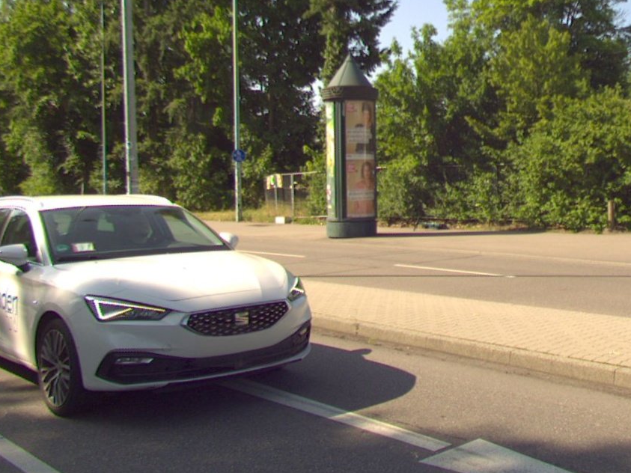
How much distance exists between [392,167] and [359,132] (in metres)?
8.31

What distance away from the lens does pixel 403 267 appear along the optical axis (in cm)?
1475

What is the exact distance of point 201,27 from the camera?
38.6 m

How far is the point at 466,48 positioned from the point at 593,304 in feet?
56.9

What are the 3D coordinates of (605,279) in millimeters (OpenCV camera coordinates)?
(4906, 748, 12112)

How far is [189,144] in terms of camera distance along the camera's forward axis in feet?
148

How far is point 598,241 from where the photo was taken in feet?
61.3

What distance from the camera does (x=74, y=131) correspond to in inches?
2008

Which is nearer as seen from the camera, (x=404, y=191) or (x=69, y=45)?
(x=404, y=191)

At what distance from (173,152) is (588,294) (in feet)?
128

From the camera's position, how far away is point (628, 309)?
8.87 m

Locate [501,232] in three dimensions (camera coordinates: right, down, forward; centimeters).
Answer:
(580, -9, 2280)

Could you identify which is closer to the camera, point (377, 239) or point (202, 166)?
point (377, 239)

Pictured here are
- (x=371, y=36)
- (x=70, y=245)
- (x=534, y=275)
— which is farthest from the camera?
(x=371, y=36)

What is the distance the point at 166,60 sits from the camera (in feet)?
138

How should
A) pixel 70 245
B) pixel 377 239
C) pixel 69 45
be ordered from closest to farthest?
pixel 70 245 → pixel 377 239 → pixel 69 45

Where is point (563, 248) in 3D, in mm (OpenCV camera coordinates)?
(5920, 323, 17273)

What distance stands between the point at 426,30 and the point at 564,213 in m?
8.49

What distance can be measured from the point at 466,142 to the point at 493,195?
193cm

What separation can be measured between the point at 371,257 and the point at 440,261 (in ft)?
7.18

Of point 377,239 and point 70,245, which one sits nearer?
point 70,245

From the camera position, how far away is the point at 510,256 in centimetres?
1639

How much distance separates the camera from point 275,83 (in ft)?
127
